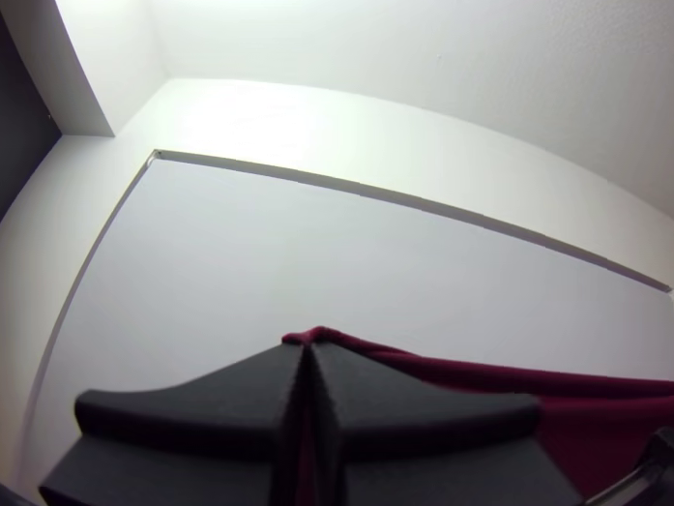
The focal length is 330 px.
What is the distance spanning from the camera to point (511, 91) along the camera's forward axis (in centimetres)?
83.1

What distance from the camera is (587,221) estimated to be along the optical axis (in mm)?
824

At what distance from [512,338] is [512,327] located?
0.082ft

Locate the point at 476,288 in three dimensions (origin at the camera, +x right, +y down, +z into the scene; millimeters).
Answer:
(317, 79, 710)

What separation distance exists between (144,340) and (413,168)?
78.1cm

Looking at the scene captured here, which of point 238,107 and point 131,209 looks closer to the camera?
point 131,209

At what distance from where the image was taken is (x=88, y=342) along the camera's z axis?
598mm

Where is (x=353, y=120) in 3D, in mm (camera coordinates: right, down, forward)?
(54, -392, 937)

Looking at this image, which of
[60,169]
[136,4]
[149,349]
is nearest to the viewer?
[149,349]

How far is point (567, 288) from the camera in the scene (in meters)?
0.72

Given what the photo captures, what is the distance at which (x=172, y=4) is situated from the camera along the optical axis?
77.5 cm

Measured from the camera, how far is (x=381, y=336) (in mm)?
655

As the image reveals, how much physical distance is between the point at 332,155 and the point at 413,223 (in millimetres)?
283

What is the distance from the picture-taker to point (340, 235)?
2.478 feet

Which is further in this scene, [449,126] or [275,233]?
[449,126]

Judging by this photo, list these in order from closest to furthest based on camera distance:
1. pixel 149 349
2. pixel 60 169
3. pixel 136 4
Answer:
1. pixel 149 349
2. pixel 136 4
3. pixel 60 169

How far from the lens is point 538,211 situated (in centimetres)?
82.1

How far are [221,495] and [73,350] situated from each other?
2.758 ft

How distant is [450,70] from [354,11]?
12.77 inches

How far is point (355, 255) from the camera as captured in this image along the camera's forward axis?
73.4 cm

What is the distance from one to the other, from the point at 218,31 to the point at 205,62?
0.486 ft

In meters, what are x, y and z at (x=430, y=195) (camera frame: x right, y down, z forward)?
(0.239, -0.144, 0.817)

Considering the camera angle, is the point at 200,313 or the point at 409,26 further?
the point at 409,26
